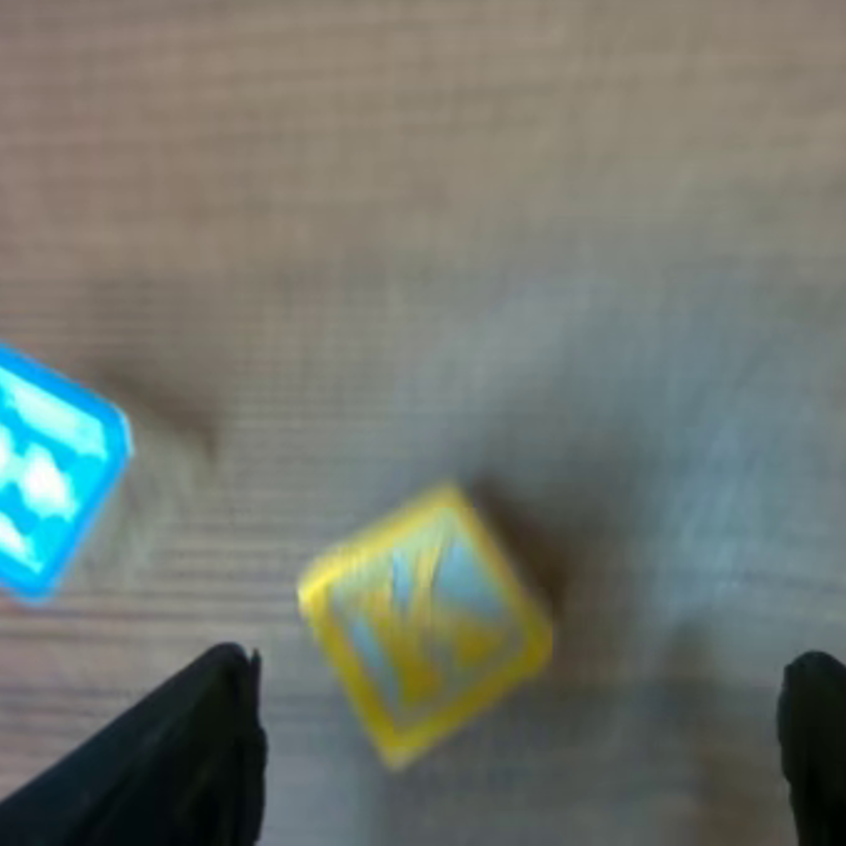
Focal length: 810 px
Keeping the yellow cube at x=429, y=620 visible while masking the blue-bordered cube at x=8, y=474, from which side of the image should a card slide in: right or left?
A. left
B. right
A. left
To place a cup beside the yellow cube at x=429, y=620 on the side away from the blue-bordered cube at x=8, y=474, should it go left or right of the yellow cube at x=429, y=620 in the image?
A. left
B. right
B. right
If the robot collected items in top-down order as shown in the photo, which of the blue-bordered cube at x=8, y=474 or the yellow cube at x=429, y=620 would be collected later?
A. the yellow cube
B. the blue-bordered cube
A. the yellow cube
